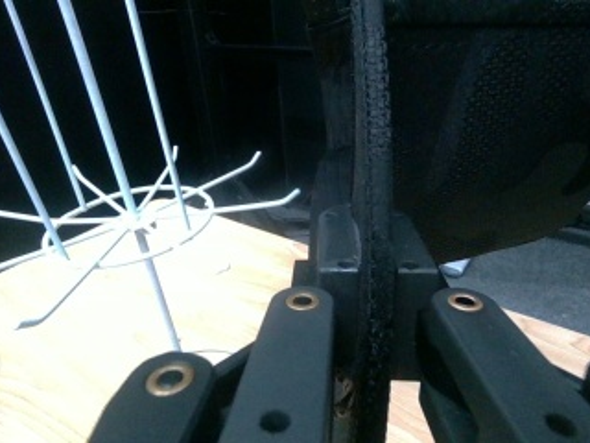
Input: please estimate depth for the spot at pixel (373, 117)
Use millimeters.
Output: about 75 mm
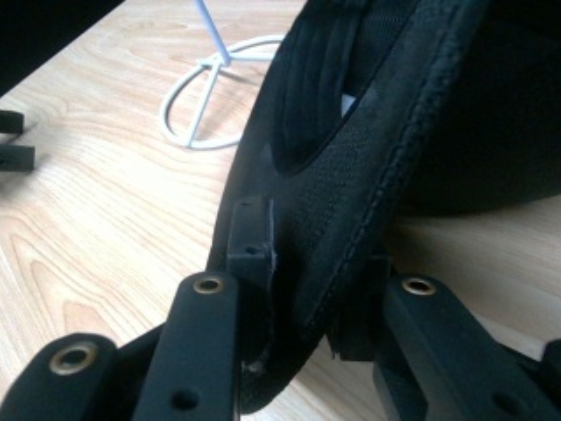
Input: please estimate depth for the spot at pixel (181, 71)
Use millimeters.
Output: about 367 mm
